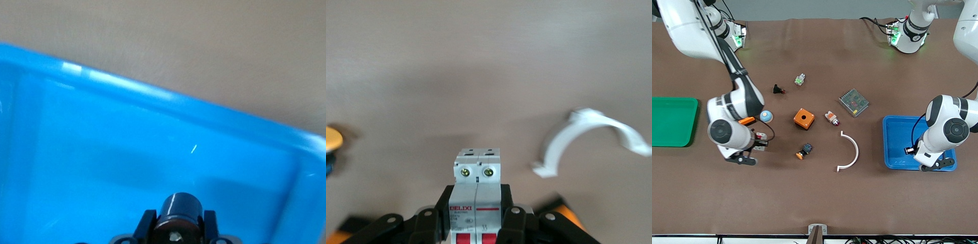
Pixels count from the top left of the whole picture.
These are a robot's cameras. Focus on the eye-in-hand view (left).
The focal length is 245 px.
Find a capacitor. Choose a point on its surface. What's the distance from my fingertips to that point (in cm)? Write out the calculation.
Where the fingertips would meet: pixel (179, 233), depth ≈ 16.4 cm
Capacitor: pixel (177, 229), depth ≈ 13.2 cm
Ahead = object depth - fingertip depth = 13.2 - 16.4 = -3.2 cm
Right of the fingertips ≈ 0.1 cm
Down from the fingertips ≈ -1.4 cm
Straight-line distance = √(ahead² + right² + down²) = √((-3.2)² + 0.1² + (-1.4)²) = 3.5 cm
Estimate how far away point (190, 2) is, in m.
0.214
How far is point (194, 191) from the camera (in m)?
0.245
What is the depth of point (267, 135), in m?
0.203
